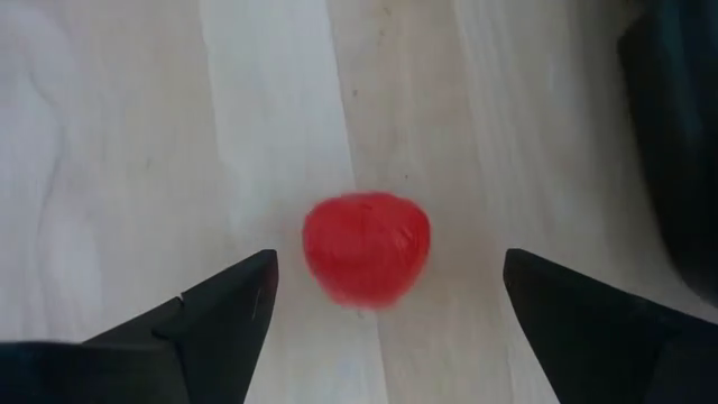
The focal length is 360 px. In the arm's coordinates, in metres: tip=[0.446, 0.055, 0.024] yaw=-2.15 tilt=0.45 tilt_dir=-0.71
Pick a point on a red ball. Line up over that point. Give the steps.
Red ball: pixel (367, 229)
Going straight down, the gripper lands at: (395, 268)
Gap right in the image: about -0.009 m
Gap up in the image: about 0.012 m
Image right, in the arm's axes = (cos(yaw), sin(yaw)) = (cos(-2.15), sin(-2.15)) = (-0.547, -0.837)
Image up, in the arm's axes = (-sin(yaw), cos(yaw)) = (0.837, -0.547)
Move = gap right * image right + gap up * image up = -0.009 * (-0.547, -0.837) + 0.012 * (0.837, -0.547) = (0.015, 0.001) m
Goal = tip + move = (0.446, 0.055) + (0.015, 0.001) = (0.461, 0.056) m
Length of the move = sqrt(0.015^2 + 0.001^2) = 0.015 m
Lined up already (within 0.02 m)? 0.015 < 0.02, so yes
